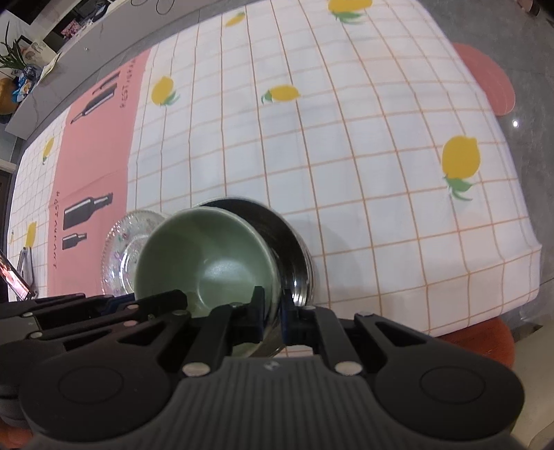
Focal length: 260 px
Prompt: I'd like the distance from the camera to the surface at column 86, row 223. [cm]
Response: 37.4 cm, roughly.

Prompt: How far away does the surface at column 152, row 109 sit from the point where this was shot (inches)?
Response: The depth is 14.4 in.

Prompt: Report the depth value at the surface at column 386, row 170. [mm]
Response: 254 mm or so.

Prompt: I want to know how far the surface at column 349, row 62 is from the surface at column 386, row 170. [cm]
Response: 16.8 cm

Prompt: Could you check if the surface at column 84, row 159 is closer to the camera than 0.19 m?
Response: No.

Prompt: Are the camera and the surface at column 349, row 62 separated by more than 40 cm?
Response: No.

